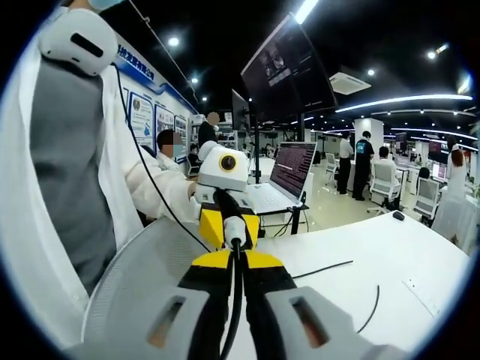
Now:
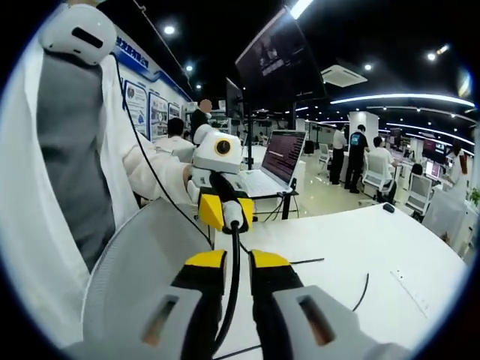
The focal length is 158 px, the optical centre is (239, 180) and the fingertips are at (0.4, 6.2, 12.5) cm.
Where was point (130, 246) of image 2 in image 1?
[133, 266]
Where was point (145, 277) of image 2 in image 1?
[150, 297]
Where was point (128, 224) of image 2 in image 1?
[132, 243]
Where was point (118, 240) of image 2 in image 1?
[121, 259]
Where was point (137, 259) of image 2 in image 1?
[141, 279]
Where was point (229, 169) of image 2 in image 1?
[234, 186]
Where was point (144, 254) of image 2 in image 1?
[148, 274]
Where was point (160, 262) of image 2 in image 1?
[165, 281]
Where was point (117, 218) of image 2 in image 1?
[119, 239]
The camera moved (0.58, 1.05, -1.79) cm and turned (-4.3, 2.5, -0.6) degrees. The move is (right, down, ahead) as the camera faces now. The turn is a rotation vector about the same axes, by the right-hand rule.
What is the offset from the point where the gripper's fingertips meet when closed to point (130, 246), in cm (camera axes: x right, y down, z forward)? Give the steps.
In image 1: (133, 266)
Lens distortion: too large to triangulate
Depth ≈ 20.8 cm
Right of the camera ≈ -18.9 cm
Down from the camera ≈ 11.3 cm
Offset = (right, down, depth) - fingertips = (-18.9, 11.3, 20.8) - (0.4, 6.2, 12.5) = (-19.3, 5.1, 8.3) cm
Would closing now pinch that exact spot? no
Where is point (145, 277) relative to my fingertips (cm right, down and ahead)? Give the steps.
In image 1: (150, 297)
Lens distortion: too large to triangulate
Depth ≈ 20.4 cm
Right of the camera ≈ -16.6 cm
Down from the camera ≈ 17.2 cm
Offset = (right, down, depth) - fingertips = (-16.6, 17.2, 20.4) - (0.4, 6.2, 12.5) = (-17.0, 11.0, 7.9) cm
Would closing now pinch that exact spot? no
